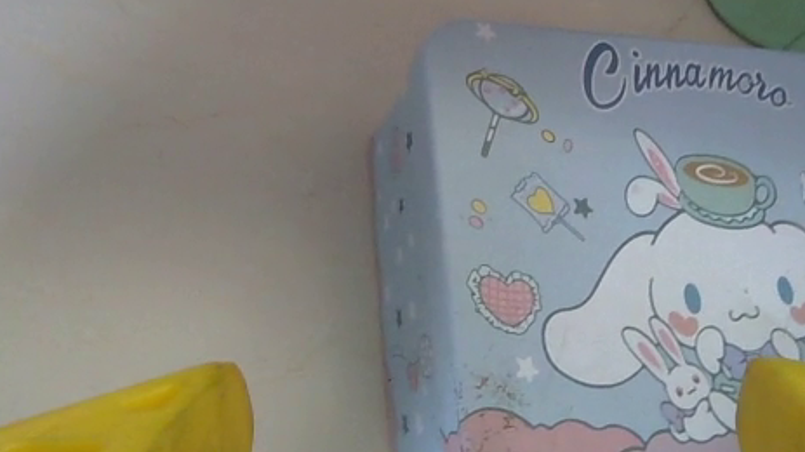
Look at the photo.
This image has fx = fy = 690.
- How far do I shift left or right to line up with the blue cartoon tin located at (656, 266)? Roughly is fine.
- 0.05 metres right
- Quick check: fingertips to the blue cartoon tin located at (656, 266), along the approach axis, how far? Roughly is fine.
- about 0.08 metres
